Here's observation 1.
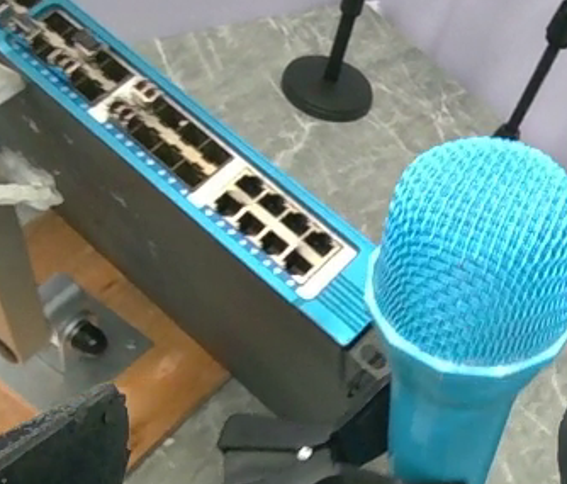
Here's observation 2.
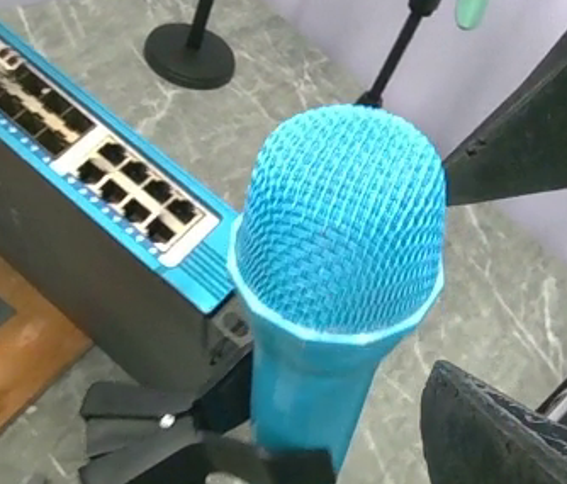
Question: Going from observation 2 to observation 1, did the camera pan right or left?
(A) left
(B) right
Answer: A

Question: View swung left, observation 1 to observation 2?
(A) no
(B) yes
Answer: A

